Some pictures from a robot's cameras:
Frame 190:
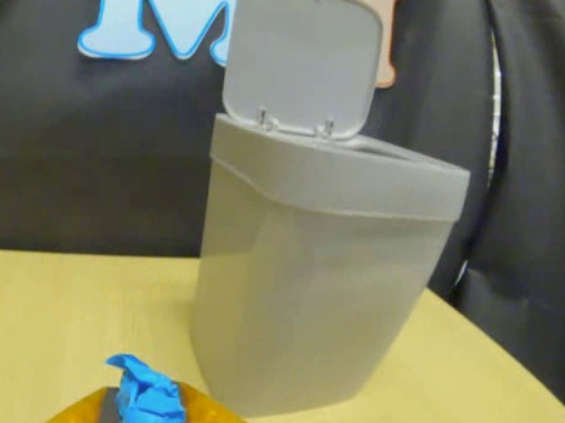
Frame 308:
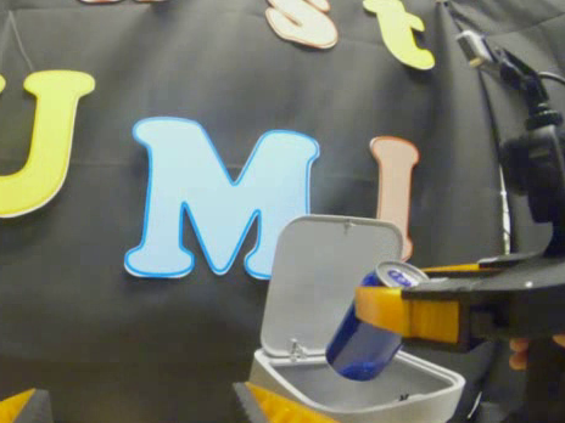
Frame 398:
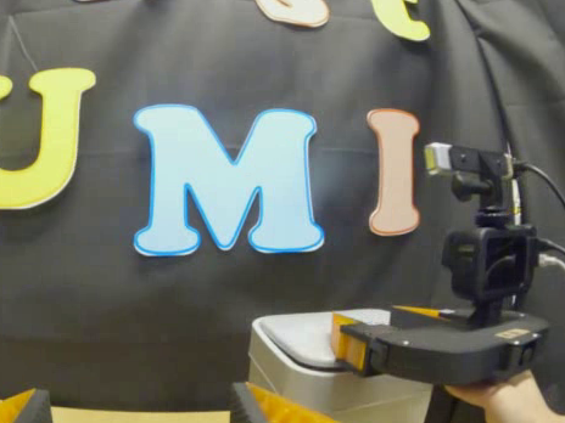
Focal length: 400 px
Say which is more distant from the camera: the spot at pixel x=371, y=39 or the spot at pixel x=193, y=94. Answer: the spot at pixel x=371, y=39
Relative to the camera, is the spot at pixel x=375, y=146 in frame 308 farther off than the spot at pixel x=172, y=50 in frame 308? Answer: yes
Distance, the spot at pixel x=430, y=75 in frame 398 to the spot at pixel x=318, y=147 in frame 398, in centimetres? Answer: 50.5 centimeters
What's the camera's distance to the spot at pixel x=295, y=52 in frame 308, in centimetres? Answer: 89.0 centimeters
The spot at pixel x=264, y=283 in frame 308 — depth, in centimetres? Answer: 76.4 centimeters
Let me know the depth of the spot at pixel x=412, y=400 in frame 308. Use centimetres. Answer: 35.2 centimeters
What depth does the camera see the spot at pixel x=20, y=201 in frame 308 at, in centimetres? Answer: 58.6 centimeters
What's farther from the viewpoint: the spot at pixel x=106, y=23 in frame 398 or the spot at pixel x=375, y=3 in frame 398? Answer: the spot at pixel x=375, y=3 in frame 398
